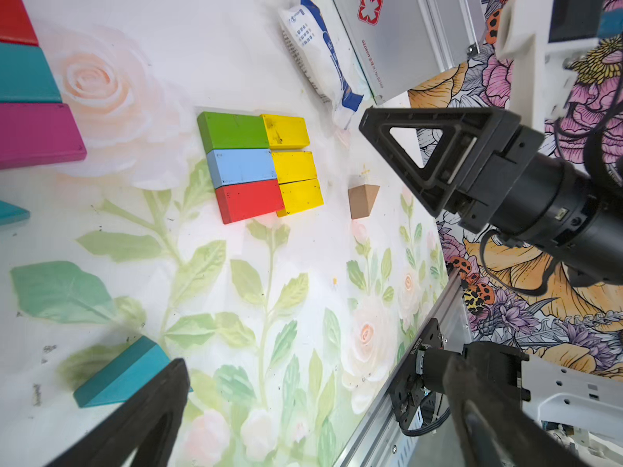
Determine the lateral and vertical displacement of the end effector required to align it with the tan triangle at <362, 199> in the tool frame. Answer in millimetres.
right by 58 mm, then down by 43 mm
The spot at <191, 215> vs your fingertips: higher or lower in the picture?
higher
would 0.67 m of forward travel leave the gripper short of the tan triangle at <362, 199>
no
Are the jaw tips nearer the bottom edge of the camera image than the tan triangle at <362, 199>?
yes
